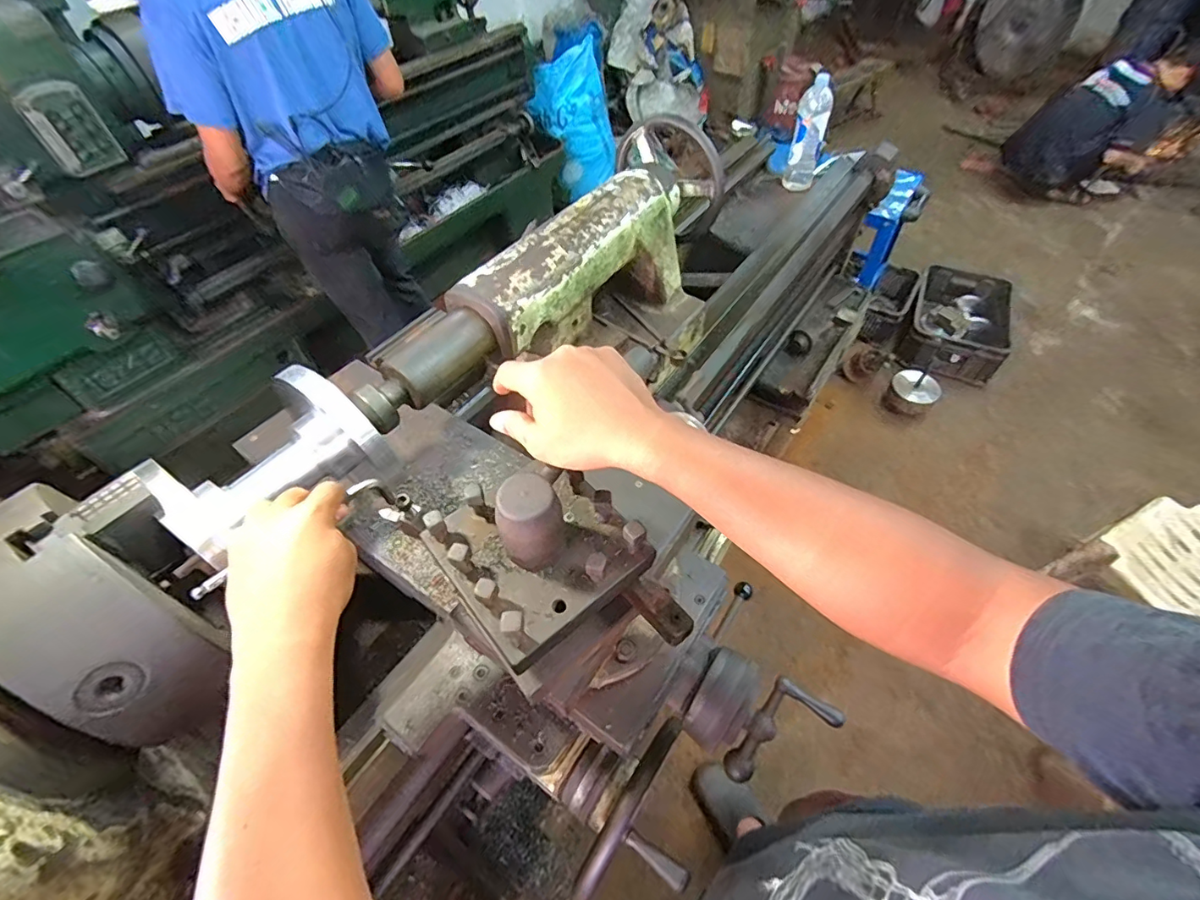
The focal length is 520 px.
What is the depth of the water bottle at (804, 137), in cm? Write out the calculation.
Opposite edges: (822, 69), (793, 192)
Actual size: about 34.8 cm
Size in pixels = sqrt((822 - 793)^2 + (192 - 69)^2) = 126 px
Distance = focal length * actual size / size in pixels = 520 * 34.8 / 126 = 143.6 cm
